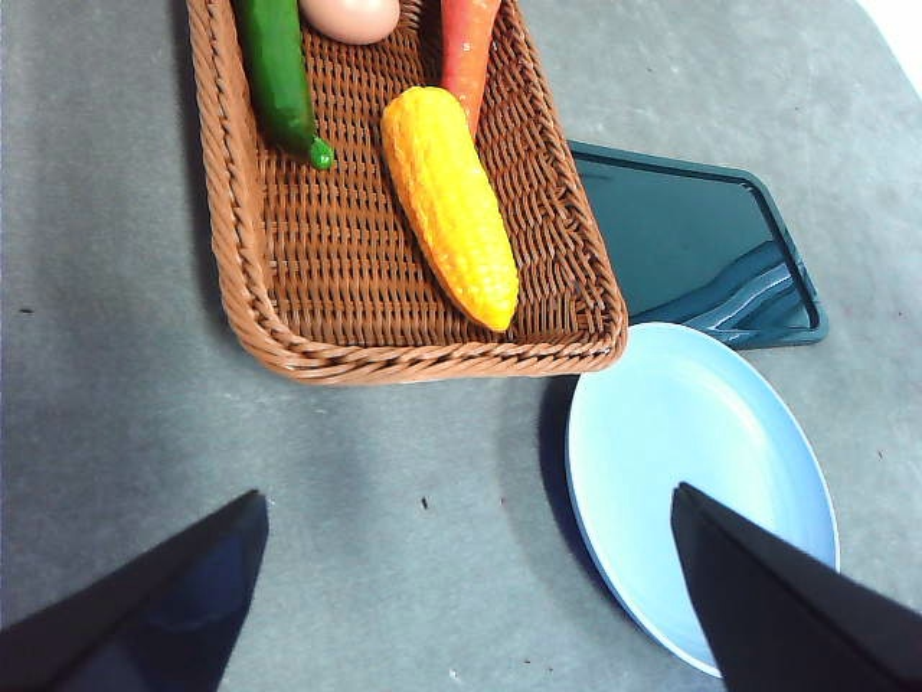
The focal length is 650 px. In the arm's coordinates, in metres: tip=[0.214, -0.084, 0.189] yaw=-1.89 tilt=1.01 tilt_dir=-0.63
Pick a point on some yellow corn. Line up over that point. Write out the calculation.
Yellow corn: pixel (450, 206)
Going straight down, the gripper lands at: (275, 647)
Error right in the image ≈ 0.041 m
Error up in the image ≈ 0.197 m
Image right, in the arm's axes = (cos(yaw), sin(yaw)) = (cos(-1.89), sin(-1.89)) = (-0.314, -0.949)
Image up, in the arm's axes = (-sin(yaw), cos(yaw)) = (0.949, -0.314)
Move = error right * image right + error up * image up = 0.041 * (-0.314, -0.949) + 0.197 * (0.949, -0.314) = (0.174, -0.101) m
New position = tip + move = (0.214, -0.084) + (0.174, -0.101) = (0.388, -0.185) m
Length of the move = sqrt(0.174^2 + (-0.101)^2) = 0.201 m
Lined up before moving (within 0.02 m)? 0.201 >= 0.02, so no
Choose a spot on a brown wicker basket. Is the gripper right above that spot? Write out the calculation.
Brown wicker basket: pixel (261, 276)
Going straight down, the gripper lands at: (275, 647)
Error right in the image ≈ -0.040 m
Error up in the image ≈ 0.114 m
Image right, in the arm's axes = (cos(yaw), sin(yaw)) = (cos(-1.89), sin(-1.89)) = (-0.314, -0.949)
Image up, in the arm's axes = (-sin(yaw), cos(yaw)) = (0.949, -0.314)
Move = error right * image right + error up * image up = -0.040 * (-0.314, -0.949) + 0.114 * (0.949, -0.314) = (0.121, 0.002) m
New position = tip + move = (0.214, -0.084) + (0.121, 0.002) = (0.335, -0.082) m
Length of the move = sqrt(0.121^2 + 0.002^2) = 0.121 m
Lined up (within 0.02 m)? 0.121 >= 0.02, so no
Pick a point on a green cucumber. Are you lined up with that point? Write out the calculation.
Green cucumber: pixel (277, 74)
Going straight down, the gripper lands at: (275, 647)
Error right in the image ≈ -0.052 m
Error up in the image ≈ 0.250 m
Image right, in the arm's axes = (cos(yaw), sin(yaw)) = (cos(-1.89), sin(-1.89)) = (-0.314, -0.949)
Image up, in the arm's axes = (-sin(yaw), cos(yaw)) = (0.949, -0.314)
Move = error right * image right + error up * image up = -0.052 * (-0.314, -0.949) + 0.250 * (0.949, -0.314) = (0.254, -0.029) m
New position = tip + move = (0.214, -0.084) + (0.254, -0.029) = (0.468, -0.113) m
Length of the move = sqrt(0.254^2 + (-0.029)^2) = 0.256 m
Lined up (within 0.02 m)? 0.256 >= 0.02, so no
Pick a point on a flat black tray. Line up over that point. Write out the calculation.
Flat black tray: pixel (692, 238)
Going straight down, the gripper lands at: (275, 647)
Error right in the image ≈ 0.267 m
Error up in the image ≈ 0.305 m
Image right, in the arm's axes = (cos(yaw), sin(yaw)) = (cos(-1.89), sin(-1.89)) = (-0.314, -0.949)
Image up, in the arm's axes = (-sin(yaw), cos(yaw)) = (0.949, -0.314)
Move = error right * image right + error up * image up = 0.267 * (-0.314, -0.949) + 0.305 * (0.949, -0.314) = (0.206, -0.349) m
New position = tip + move = (0.214, -0.084) + (0.206, -0.349) = (0.420, -0.433) m
Length of the move = sqrt(0.206^2 + (-0.349)^2) = 0.405 m
Lined up before moving (within 0.02 m)? 0.405 >= 0.02, so no
